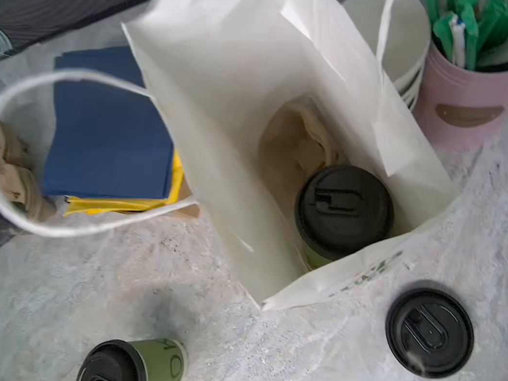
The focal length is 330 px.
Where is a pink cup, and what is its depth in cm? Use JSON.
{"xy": [466, 99], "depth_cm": 29.2}
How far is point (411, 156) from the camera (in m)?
0.181
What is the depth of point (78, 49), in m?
0.634
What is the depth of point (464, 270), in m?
0.374
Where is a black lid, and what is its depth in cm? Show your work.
Location: (430, 333)
Edge pixels: (400, 362), (458, 303)
Size in the image = √((458 − 400)² + (362 − 303)²) = 83 px
Actual size ≈ 8.7 cm
Distance = focal length × actual size ÷ size in the image = 330 × 8.7 ÷ 83 = 34.6 cm
